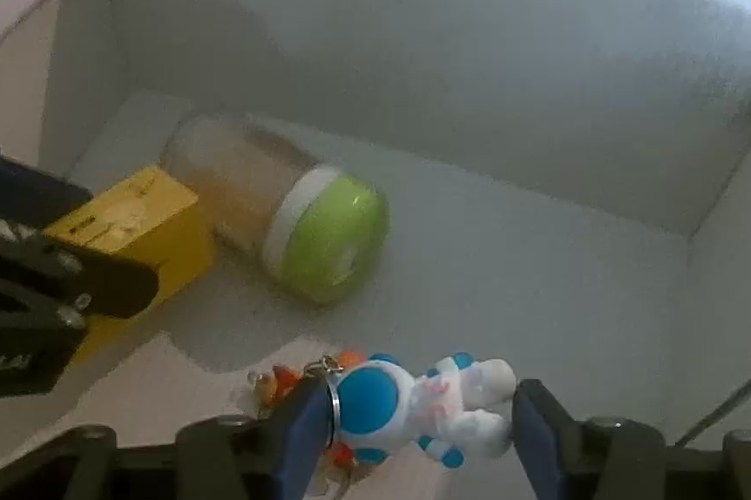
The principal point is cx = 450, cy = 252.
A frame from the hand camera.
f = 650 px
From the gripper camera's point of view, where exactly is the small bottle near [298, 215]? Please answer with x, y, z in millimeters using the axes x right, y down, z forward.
(-39, -9, 202)
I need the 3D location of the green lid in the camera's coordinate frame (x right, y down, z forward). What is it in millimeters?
(-27, -1, 204)
